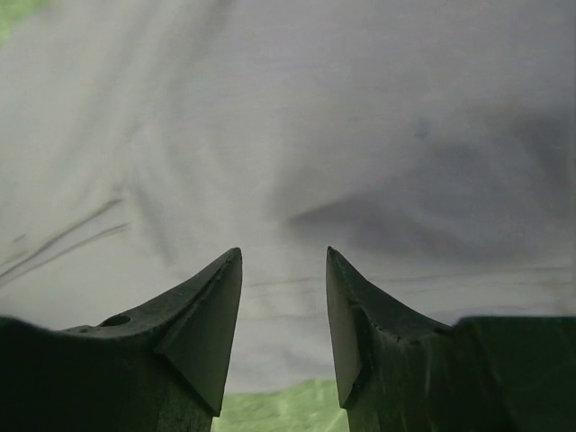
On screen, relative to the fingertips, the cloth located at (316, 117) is higher.
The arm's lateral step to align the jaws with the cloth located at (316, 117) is 0.6 inches right.
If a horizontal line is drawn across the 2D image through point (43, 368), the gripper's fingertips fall above it.
